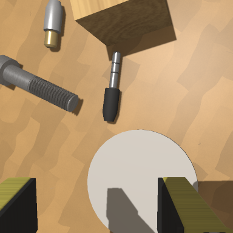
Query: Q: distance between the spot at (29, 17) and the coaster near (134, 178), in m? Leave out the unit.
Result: 0.173
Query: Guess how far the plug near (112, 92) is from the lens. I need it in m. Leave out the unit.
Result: 0.212
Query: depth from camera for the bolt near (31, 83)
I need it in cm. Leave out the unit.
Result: 22.5
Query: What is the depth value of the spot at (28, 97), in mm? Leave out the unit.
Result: 249
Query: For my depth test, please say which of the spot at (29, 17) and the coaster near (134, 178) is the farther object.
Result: spot at (29, 17)
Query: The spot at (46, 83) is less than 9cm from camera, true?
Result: no
